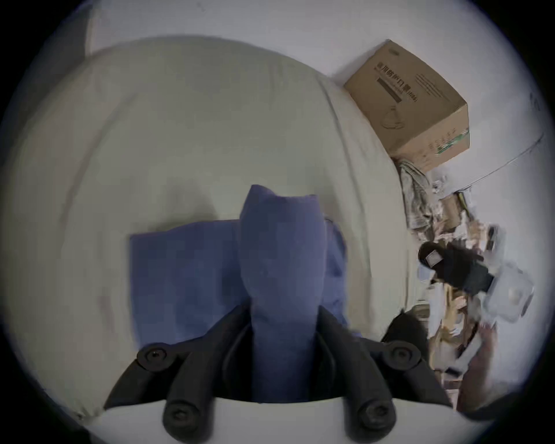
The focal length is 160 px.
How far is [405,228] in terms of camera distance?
43.5 cm

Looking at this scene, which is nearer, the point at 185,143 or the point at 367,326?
the point at 185,143

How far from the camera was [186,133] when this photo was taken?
181 millimetres

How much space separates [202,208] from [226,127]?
0.138m

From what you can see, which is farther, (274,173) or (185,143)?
(274,173)

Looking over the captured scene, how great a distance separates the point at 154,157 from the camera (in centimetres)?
15.2

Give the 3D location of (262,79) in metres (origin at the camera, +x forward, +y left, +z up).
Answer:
(0.321, 0.041, 0.373)

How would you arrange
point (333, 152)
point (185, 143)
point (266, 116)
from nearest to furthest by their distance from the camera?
point (185, 143), point (266, 116), point (333, 152)

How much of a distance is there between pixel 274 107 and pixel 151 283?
1.193 ft

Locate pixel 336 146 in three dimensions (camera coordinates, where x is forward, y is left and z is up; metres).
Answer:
(0.350, -0.142, 0.182)

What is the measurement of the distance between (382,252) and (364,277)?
9.7 centimetres

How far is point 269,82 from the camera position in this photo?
0.331 m

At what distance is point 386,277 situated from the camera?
294mm

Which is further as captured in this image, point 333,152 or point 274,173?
point 333,152

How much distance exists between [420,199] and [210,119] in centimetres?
77.2

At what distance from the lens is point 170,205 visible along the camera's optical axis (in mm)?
149

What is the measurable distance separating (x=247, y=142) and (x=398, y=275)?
0.441 metres

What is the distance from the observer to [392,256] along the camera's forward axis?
0.330 metres

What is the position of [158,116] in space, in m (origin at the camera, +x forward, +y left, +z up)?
(0.167, 0.176, 0.158)

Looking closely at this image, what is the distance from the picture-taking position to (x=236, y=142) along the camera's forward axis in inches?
8.44

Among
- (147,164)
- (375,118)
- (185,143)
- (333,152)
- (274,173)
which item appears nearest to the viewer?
(147,164)

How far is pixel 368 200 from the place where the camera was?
13.40 inches

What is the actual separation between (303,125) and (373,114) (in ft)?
2.167
